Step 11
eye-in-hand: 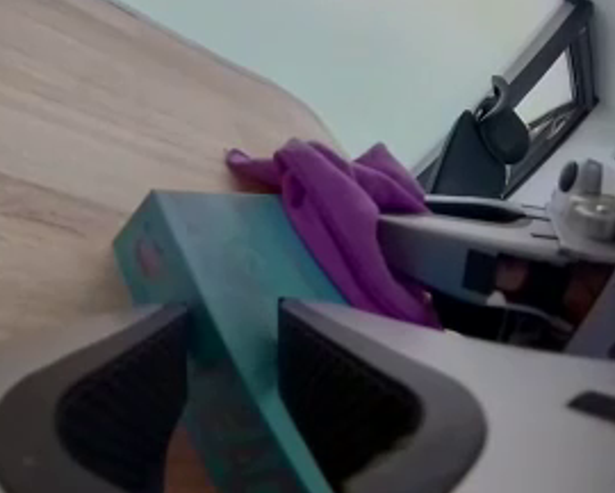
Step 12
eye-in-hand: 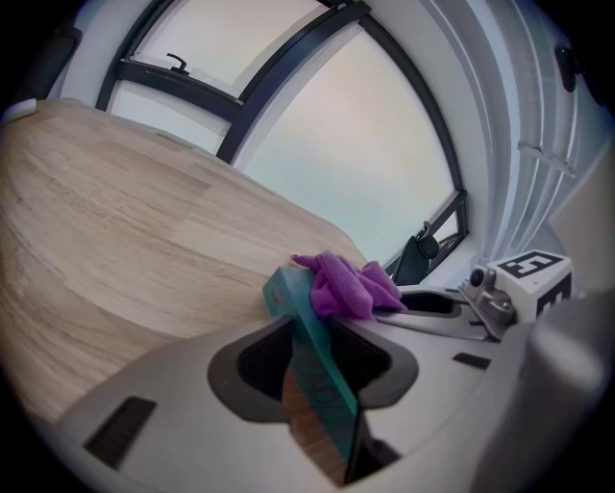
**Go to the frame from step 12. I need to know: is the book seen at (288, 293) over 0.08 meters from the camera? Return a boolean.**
True

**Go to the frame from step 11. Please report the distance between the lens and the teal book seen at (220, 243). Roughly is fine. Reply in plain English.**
The teal book seen at (220, 243) is at a depth of 0.14 meters.

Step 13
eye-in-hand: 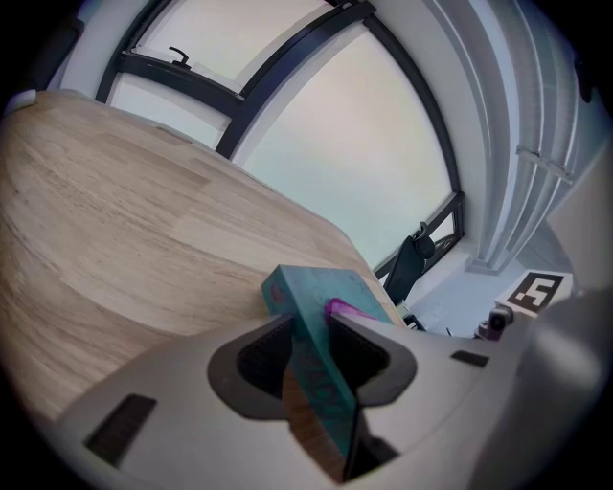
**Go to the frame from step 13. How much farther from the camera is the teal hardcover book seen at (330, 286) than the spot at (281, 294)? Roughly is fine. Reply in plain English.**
The additional distance from the camera to the teal hardcover book seen at (330, 286), beyond the spot at (281, 294), is 0.03 meters.

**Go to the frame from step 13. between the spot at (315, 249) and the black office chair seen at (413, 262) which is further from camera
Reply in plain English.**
Given the spot at (315, 249) and the black office chair seen at (413, 262), the farther one from the lens is the black office chair seen at (413, 262).

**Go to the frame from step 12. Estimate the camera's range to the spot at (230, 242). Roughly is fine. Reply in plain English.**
The distance from the camera to the spot at (230, 242) is 0.16 meters.

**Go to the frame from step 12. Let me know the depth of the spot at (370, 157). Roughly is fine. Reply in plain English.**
Judging by eye, the spot at (370, 157) is 0.75 meters from the camera.

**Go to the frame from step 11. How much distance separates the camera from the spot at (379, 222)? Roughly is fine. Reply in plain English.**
The spot at (379, 222) sits 0.18 meters from the camera.

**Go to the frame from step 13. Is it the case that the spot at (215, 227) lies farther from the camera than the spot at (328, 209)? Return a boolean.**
False

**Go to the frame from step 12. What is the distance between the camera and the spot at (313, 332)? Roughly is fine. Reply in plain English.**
The camera sees the spot at (313, 332) at a depth of 0.11 meters.

